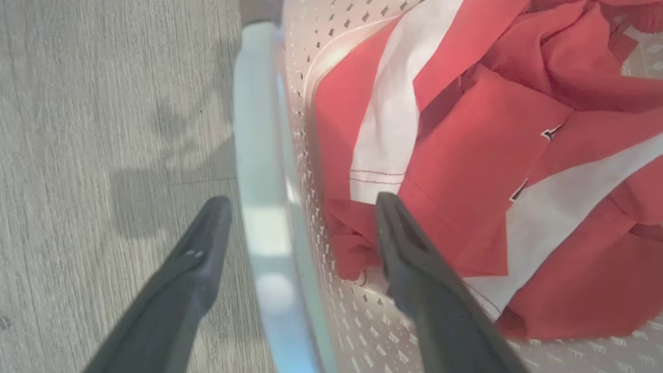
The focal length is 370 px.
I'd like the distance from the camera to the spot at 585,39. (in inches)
7.4

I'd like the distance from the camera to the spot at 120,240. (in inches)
9.4

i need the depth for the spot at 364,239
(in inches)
8.2

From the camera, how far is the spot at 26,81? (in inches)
8.5

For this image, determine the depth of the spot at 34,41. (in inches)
8.3

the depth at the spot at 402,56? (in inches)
7.4

